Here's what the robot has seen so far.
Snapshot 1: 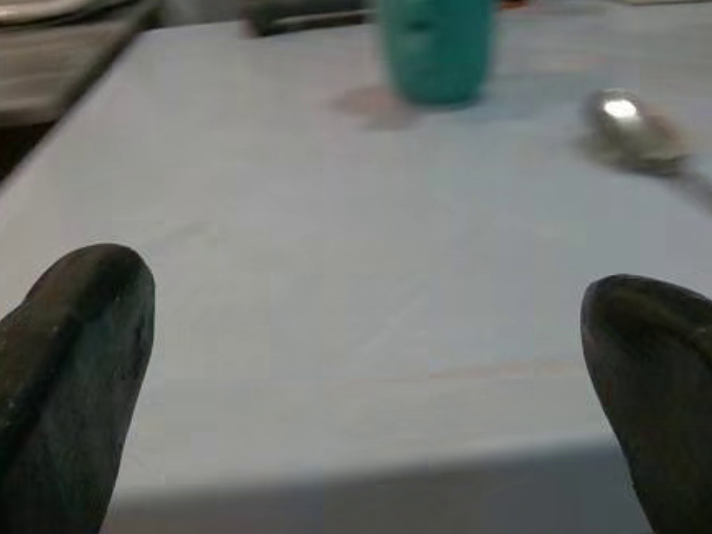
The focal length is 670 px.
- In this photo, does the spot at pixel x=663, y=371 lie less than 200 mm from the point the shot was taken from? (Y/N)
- Y.
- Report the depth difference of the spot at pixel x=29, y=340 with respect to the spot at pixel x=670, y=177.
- Roughly -243 mm.
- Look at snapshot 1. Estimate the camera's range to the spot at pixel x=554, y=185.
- Roughly 314 mm.
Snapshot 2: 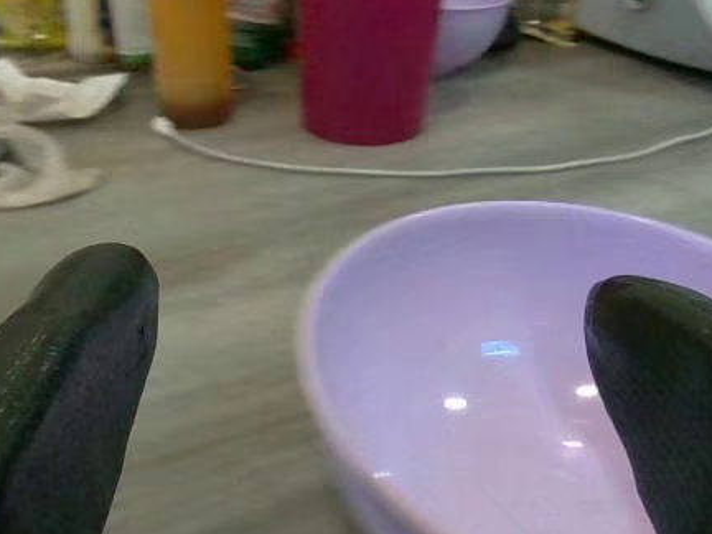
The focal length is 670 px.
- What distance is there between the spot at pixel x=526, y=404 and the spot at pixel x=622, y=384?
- Roughly 117 mm.
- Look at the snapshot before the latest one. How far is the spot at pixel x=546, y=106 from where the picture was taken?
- Roughly 421 mm.
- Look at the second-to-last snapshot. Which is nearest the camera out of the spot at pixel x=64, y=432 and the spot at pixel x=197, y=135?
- The spot at pixel x=64, y=432.
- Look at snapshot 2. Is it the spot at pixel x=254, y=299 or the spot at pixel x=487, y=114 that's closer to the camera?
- The spot at pixel x=254, y=299.
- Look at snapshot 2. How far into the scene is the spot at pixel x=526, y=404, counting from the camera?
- Roughly 206 mm.
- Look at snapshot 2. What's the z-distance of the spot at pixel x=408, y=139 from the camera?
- Roughly 435 mm.
